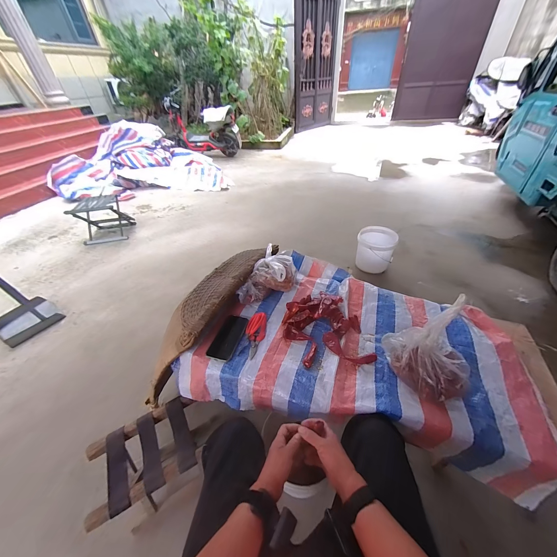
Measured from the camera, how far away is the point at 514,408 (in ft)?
1.861

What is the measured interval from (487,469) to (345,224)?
2.146 metres

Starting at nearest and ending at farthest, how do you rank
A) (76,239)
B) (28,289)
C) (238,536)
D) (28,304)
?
(238,536)
(28,304)
(28,289)
(76,239)

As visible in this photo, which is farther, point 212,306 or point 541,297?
point 541,297

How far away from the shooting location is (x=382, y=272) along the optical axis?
1736 mm

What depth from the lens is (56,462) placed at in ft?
2.861

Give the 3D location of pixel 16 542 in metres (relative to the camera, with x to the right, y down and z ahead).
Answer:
(-0.784, 0.791, 0.718)

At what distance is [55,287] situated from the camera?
5.257 ft

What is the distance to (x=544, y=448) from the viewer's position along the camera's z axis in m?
0.508

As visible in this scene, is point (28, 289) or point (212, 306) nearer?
point (212, 306)

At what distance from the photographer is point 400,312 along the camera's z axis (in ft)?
2.517

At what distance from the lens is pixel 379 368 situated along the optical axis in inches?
25.69

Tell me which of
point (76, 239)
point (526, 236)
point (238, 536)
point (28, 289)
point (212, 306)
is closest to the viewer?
point (238, 536)

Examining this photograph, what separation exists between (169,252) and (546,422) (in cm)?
213.7

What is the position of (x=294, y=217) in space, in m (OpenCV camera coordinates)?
(0.167, -0.652, 2.544)

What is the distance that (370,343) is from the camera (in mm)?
714

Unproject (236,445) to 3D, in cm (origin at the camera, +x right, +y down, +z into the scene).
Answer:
(-8.8, 35.4, 50.8)

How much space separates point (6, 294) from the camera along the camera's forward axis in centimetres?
142.8

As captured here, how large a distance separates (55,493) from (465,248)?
2562mm

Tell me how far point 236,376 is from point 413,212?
242.9 cm

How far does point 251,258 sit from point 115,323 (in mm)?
1010

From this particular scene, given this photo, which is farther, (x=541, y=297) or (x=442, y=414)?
(x=541, y=297)

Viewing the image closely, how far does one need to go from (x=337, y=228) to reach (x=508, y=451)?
2.088 metres
